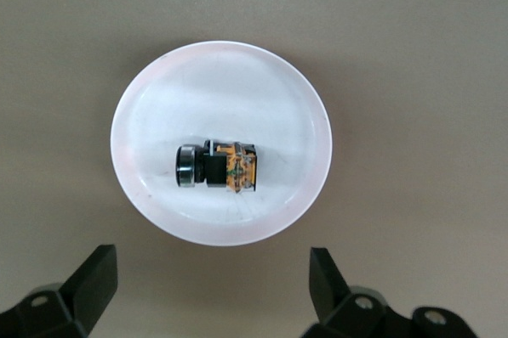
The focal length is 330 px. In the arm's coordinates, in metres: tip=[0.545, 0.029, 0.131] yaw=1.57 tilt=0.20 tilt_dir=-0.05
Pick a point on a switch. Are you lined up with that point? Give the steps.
Switch: at (219, 167)
Spot straight below the gripper: (224, 167)
Gap right in the picture ≈ -0.004 m
Gap up in the picture ≈ 0.000 m
Picture right, in the arm's axes = (cos(yaw), sin(yaw)) = (cos(1.57), sin(1.57)) = (0.001, 1.000)
Picture up, in the arm's axes = (-sin(yaw), cos(yaw)) = (-1.000, 0.001)
Move = gap right × picture right + gap up × picture up = -0.004 × (0.001, 1.000) + 0.000 × (-1.000, 0.001) = (0.000, -0.004) m
Goal = tip + move = (0.545, 0.029) + (0.000, -0.004) = (0.545, 0.025) m
Length of the move = √(0.000² + (-0.004)²) = 0.004 m
Lined up (within 0.02 m)? 0.004 < 0.02, so yes
